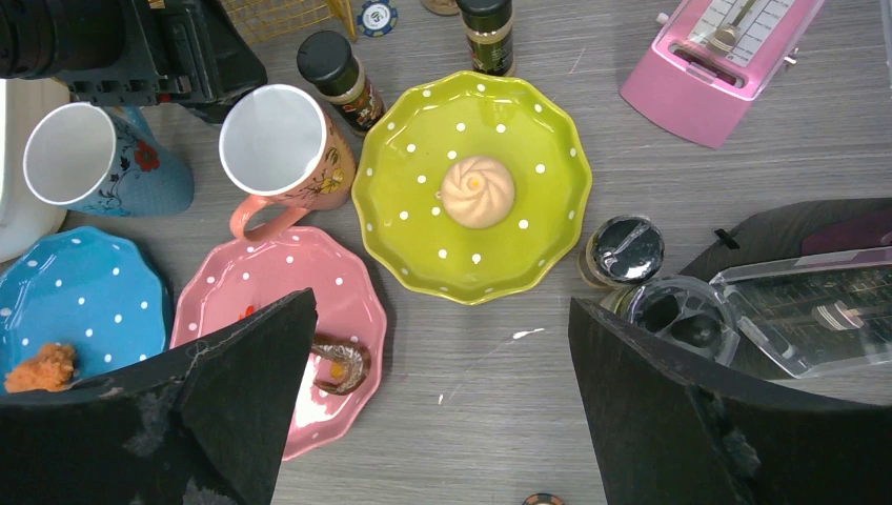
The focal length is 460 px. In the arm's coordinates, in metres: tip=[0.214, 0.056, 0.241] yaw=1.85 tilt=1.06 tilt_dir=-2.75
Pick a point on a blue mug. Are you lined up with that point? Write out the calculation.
Blue mug: at (113, 181)
Where the gripper would land, going straight down: (496, 320)
Gap right in the picture ~ -0.281 m
Gap up in the picture ~ 0.100 m
Picture right, in the arm's axes = (cos(yaw), sin(yaw)) = (cos(1.85), sin(1.85)) = (-0.276, 0.961)
Picture up, in the arm's axes = (-sin(yaw), cos(yaw)) = (-0.961, -0.276)
Move = gap right * picture right + gap up * picture up = -0.281 * (-0.276, 0.961) + 0.100 * (-0.961, -0.276) = (-0.019, -0.298) m
Goal = tip + move = (0.214, 0.056) + (-0.019, -0.298) = (0.195, -0.242) m
Length of the move = sqrt((-0.019)**2 + (-0.298)**2) = 0.299 m
Lined up (within 0.02 m)? 0.299 >= 0.02, so no
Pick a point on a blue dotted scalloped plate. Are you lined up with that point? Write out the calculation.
Blue dotted scalloped plate: at (84, 299)
Where the gripper would land, going straight down: (496, 320)
Gap right in the picture ~ -0.394 m
Gap up in the picture ~ 0.017 m
Picture right, in the arm's axes = (cos(yaw), sin(yaw)) = (cos(1.85), sin(1.85)) = (-0.276, 0.961)
Picture up, in the arm's axes = (-sin(yaw), cos(yaw)) = (-0.961, -0.276)
Move = gap right * picture right + gap up * picture up = -0.394 * (-0.276, 0.961) + 0.017 * (-0.961, -0.276) = (0.092, -0.383) m
Goal = tip + move = (0.214, 0.056) + (0.092, -0.383) = (0.306, -0.327) m
Length of the move = sqrt(0.092**2 + (-0.383)**2) = 0.394 m
Lined up (within 0.02 m)? 0.394 >= 0.02, so no
